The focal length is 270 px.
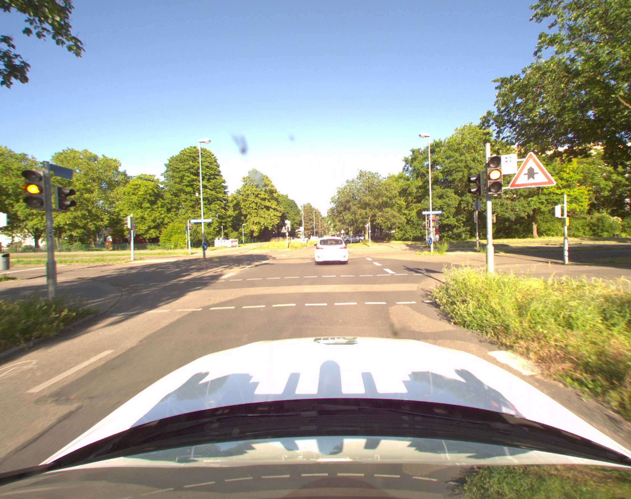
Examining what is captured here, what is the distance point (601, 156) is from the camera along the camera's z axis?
14.0 meters

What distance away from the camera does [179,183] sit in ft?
151

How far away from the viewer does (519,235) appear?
140ft

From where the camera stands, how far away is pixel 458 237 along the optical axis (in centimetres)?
3958

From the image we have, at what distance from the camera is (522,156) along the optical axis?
5.71 m

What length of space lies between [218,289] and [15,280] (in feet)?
36.9

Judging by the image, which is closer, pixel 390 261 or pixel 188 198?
pixel 390 261

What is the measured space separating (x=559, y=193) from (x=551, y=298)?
4701cm

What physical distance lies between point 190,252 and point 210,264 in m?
13.4

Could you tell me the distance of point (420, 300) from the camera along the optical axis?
6262 millimetres

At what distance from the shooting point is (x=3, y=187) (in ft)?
108

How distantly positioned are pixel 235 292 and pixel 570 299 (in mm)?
7426

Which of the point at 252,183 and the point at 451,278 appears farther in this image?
the point at 252,183

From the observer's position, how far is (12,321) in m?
4.58

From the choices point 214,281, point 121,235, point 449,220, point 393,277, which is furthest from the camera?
point 121,235

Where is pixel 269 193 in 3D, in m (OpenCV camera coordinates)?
(-11.63, -13.96, 68.06)

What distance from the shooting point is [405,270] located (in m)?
11.2

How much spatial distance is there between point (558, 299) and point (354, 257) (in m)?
15.2

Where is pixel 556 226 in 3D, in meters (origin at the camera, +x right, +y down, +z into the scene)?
(39.66, -3.77, 41.42)

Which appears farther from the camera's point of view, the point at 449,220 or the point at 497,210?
the point at 449,220

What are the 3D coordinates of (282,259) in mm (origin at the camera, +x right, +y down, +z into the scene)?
(-2301, 650, 19194)

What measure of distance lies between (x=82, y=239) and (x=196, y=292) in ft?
131

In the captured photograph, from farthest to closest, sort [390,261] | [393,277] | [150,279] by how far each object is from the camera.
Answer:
[390,261], [150,279], [393,277]
